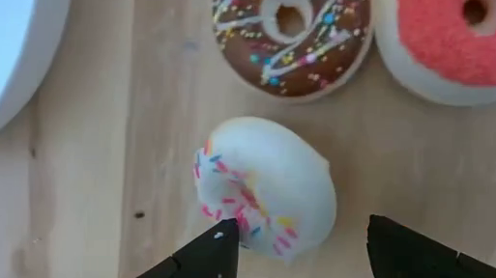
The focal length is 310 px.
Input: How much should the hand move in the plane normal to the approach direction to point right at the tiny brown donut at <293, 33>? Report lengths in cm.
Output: left 0 and up 6
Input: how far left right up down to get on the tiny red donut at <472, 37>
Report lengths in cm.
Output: right 4 and up 6
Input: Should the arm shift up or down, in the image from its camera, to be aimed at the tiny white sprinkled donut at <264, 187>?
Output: up
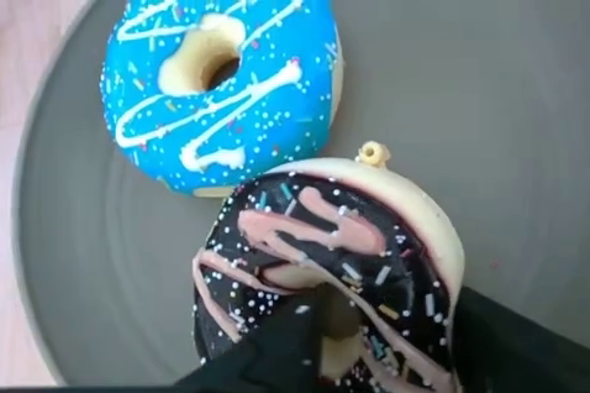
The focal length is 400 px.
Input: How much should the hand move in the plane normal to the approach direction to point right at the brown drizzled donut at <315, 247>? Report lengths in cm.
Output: left 2 and up 2
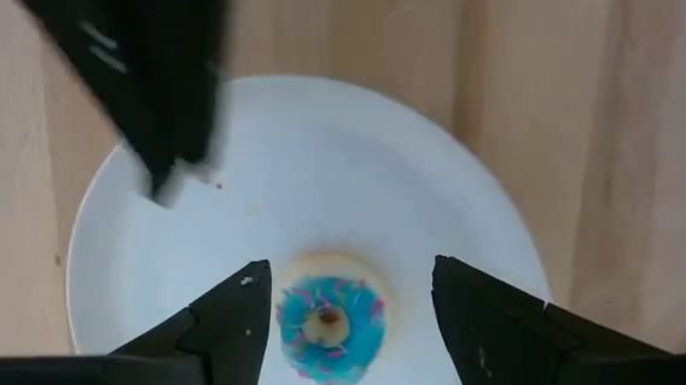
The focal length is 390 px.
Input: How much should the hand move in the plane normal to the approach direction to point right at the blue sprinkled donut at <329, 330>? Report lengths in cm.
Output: left 0 and down 5
